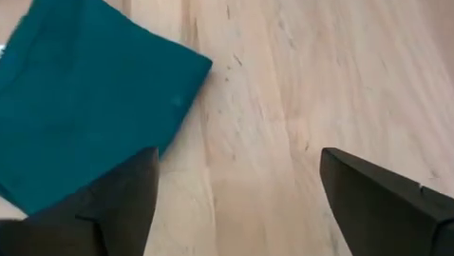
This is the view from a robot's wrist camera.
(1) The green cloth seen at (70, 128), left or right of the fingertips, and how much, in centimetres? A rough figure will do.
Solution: left 9 centimetres
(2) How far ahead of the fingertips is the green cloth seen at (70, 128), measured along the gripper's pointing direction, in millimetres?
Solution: 62 millimetres
